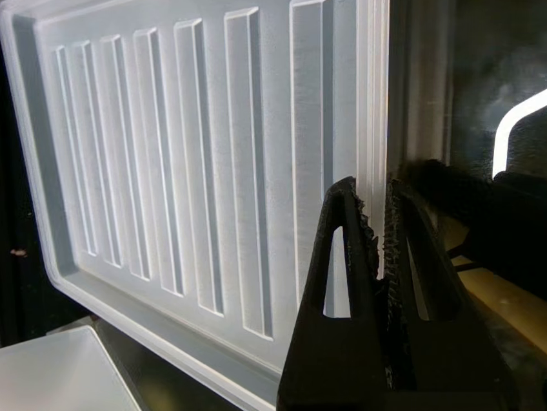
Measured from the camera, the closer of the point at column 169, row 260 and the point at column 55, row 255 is the point at column 169, row 260.
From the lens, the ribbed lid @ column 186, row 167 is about 232mm away.
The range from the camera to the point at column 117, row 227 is 290mm.
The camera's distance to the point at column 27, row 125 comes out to 303mm.
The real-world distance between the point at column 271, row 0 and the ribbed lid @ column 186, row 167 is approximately 97mm.
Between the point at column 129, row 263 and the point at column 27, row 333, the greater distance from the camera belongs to the point at column 27, row 333.
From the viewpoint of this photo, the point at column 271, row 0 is 177mm away.
